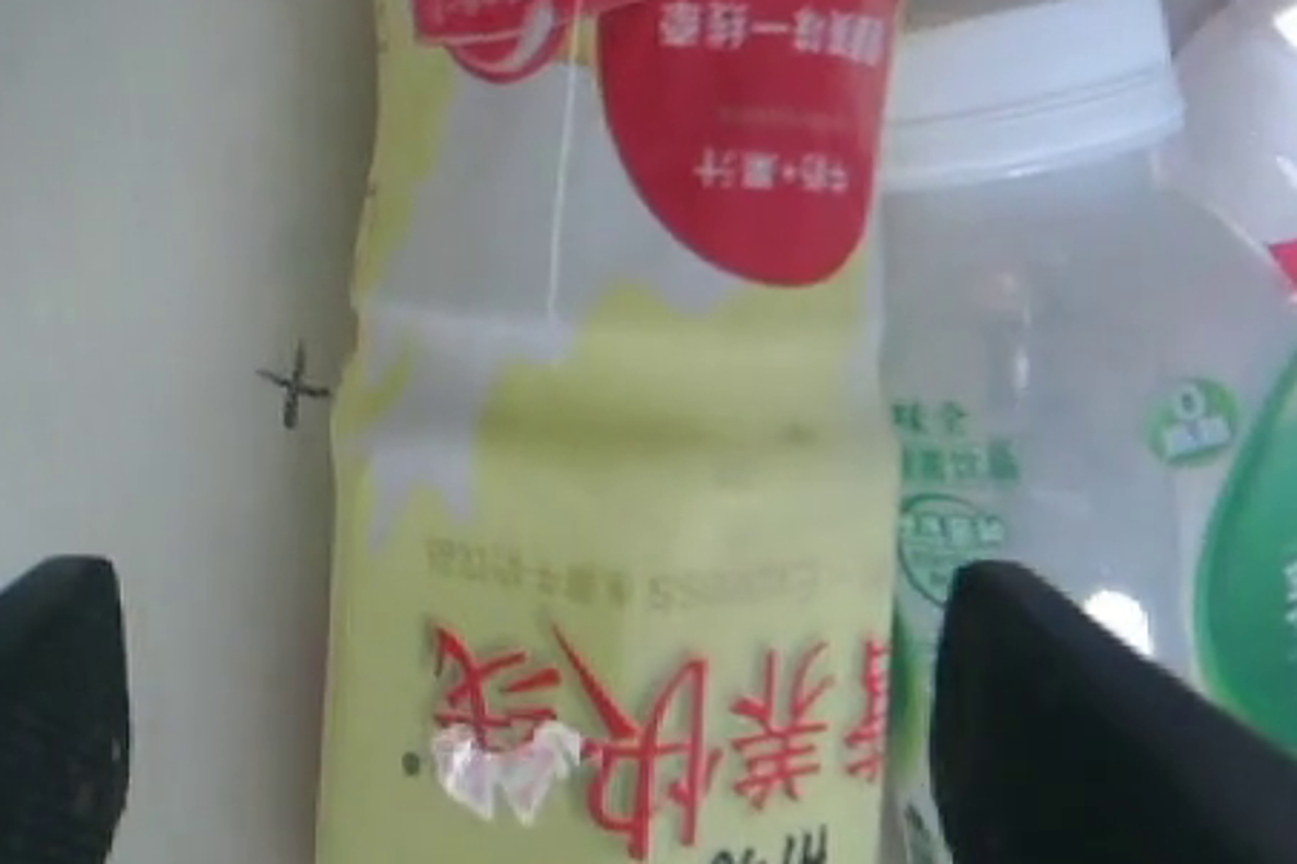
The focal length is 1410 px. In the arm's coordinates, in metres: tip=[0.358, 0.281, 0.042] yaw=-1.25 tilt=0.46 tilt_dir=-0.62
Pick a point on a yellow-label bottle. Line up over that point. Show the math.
Yellow-label bottle: at (621, 500)
Where the gripper would land: (537, 656)
Gap right in the image ~ 0.007 m
Gap up in the image ~ 0.014 m
Image right, in the arm's axes = (cos(yaw), sin(yaw)) = (cos(-1.25), sin(-1.25)) = (0.315, -0.949)
Image up, in the arm's axes = (-sin(yaw), cos(yaw)) = (0.949, 0.315)
Move = gap right * image right + gap up * image up = 0.007 * (0.315, -0.949) + 0.014 * (0.949, 0.315) = (0.015, -0.002) m
Target = tip + move = (0.358, 0.281) + (0.015, -0.002) = (0.373, 0.279) m
Distance to move = sqrt(0.015**2 + (-0.002)**2) = 0.015 m
Already lined up (within 0.02 m)? 0.015 < 0.02, so yes
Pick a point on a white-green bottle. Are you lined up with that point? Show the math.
White-green bottle: at (1051, 500)
Where the gripper would land: (537, 656)
Gap right in the image ~ 0.060 m
Gap up in the image ~ 0.007 m
Image right, in the arm's axes = (cos(yaw), sin(yaw)) = (cos(-1.25), sin(-1.25)) = (0.315, -0.949)
Image up, in the arm's axes = (-sin(yaw), cos(yaw)) = (0.949, 0.315)
Move = gap right * image right + gap up * image up = 0.060 * (0.315, -0.949) + 0.007 * (0.949, 0.315) = (0.026, -0.055) m
Target = tip + move = (0.358, 0.281) + (0.026, -0.055) = (0.384, 0.226) m
Distance to move = sqrt(0.026**2 + (-0.055)**2) = 0.061 m
Lined up (within 0.02 m)? 0.061 >= 0.02, so no
